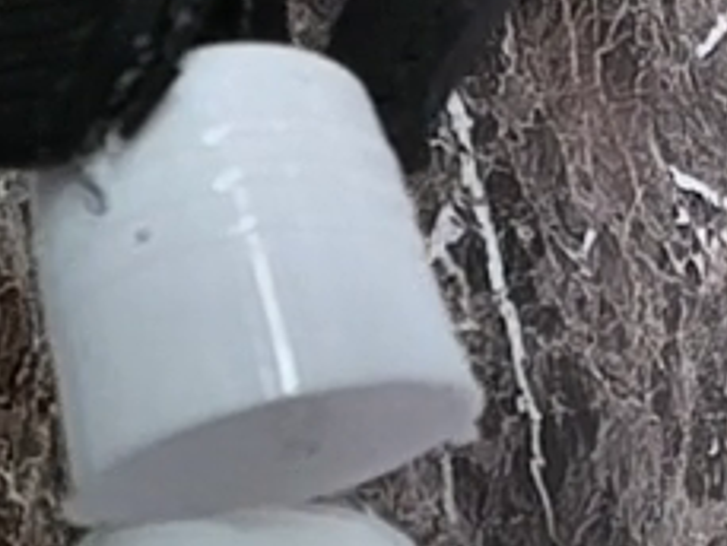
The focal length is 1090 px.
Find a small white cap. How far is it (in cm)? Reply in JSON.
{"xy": [255, 350], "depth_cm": 5.3}
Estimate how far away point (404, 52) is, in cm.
7.4
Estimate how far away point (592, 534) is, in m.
0.30
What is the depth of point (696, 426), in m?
0.32
